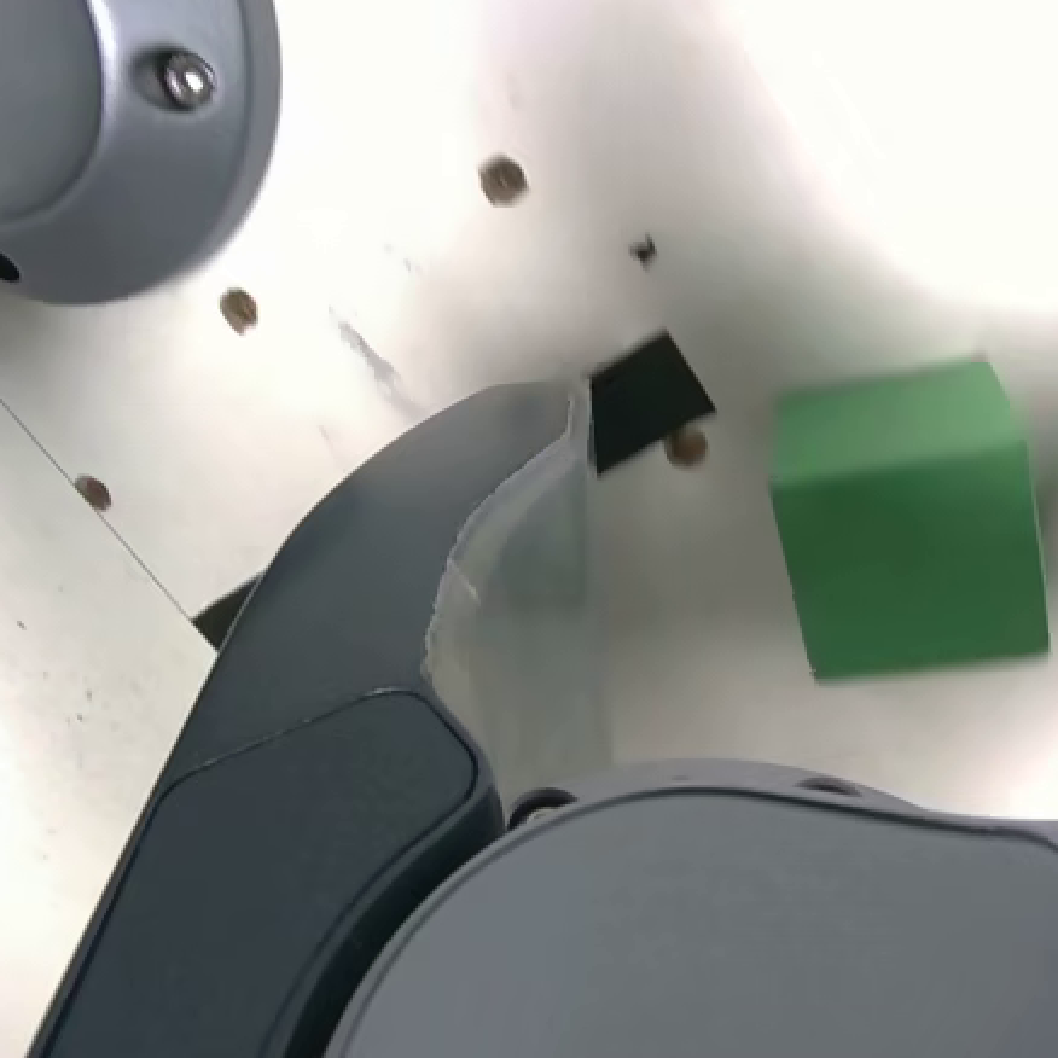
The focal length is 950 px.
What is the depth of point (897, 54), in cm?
15.5
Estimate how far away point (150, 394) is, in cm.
21.8
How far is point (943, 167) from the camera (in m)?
0.161
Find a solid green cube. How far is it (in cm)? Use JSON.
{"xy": [904, 501], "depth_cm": 14.7}
